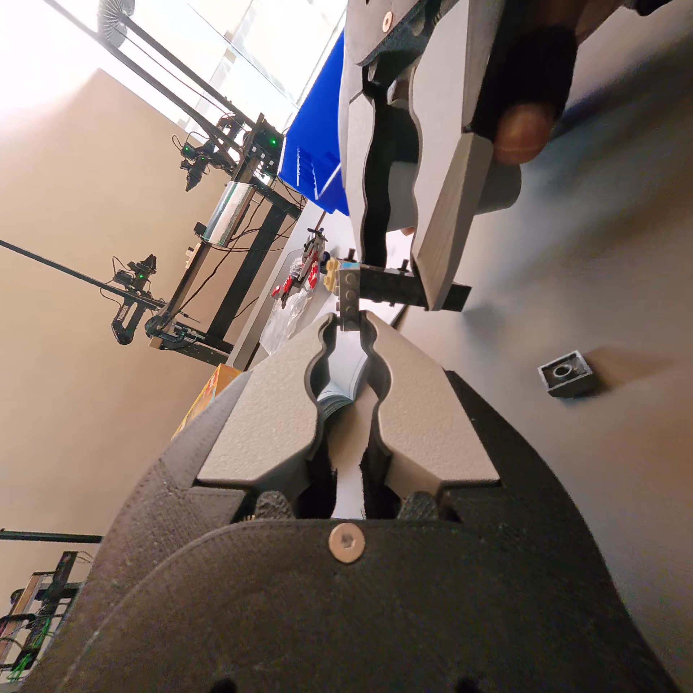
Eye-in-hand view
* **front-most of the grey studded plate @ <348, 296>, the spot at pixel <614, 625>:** The spot at pixel <614, 625>.
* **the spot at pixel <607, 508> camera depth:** 10 centimeters.
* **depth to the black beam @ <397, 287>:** 14 centimeters.
